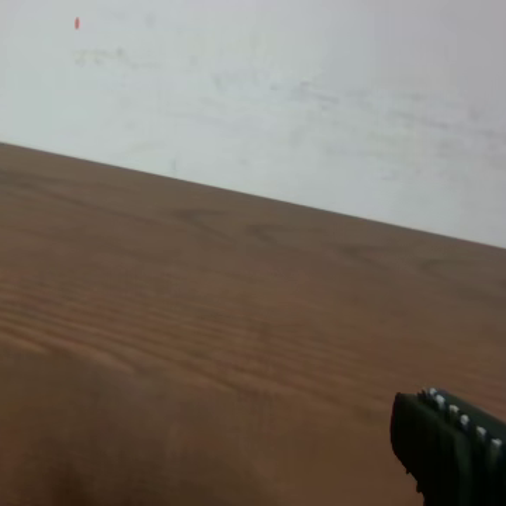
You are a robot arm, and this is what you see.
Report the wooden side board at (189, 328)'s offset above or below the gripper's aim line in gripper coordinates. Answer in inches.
down by 6.0
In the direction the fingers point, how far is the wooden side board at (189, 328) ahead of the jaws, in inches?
9.8
